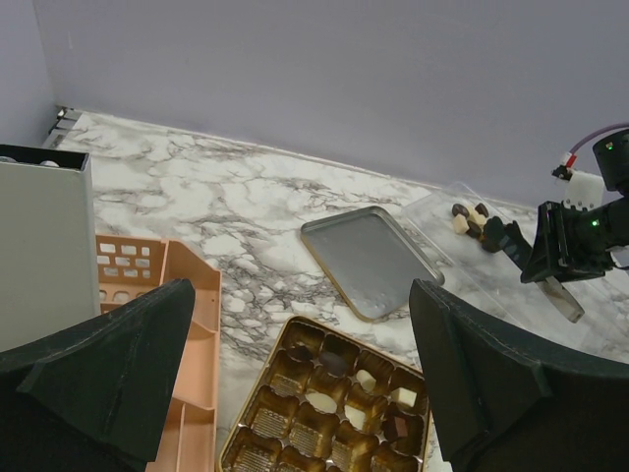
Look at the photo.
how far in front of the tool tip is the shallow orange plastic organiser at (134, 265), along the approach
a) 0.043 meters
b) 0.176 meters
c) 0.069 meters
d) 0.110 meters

b)

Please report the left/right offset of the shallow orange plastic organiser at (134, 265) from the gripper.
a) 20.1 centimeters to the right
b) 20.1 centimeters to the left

b)

